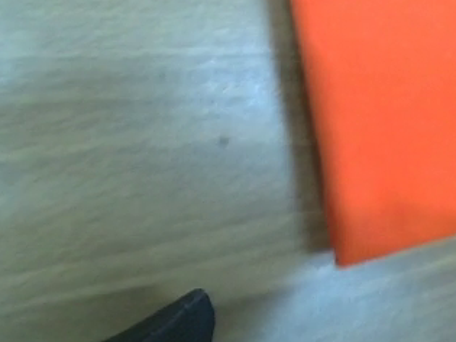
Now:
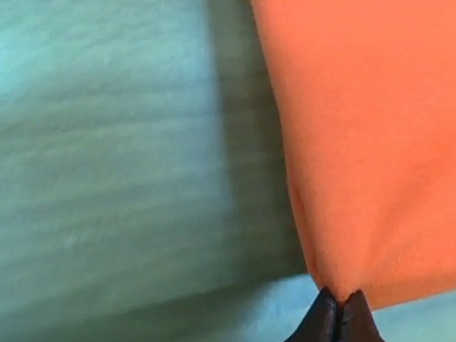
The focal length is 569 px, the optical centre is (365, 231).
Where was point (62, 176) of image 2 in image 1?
out of view
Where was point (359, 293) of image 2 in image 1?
on the gripper
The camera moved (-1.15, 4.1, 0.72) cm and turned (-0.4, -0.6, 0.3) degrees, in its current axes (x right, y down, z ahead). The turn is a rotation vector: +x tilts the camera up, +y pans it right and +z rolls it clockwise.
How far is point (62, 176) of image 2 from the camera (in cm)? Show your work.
Match in image 1: out of view, so can't triangulate
Estimated depth ≈ 13.6 cm
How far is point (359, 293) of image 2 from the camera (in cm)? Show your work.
Match in image 1: it moves with the camera, so can't triangulate
Estimated depth ≈ 14.3 cm
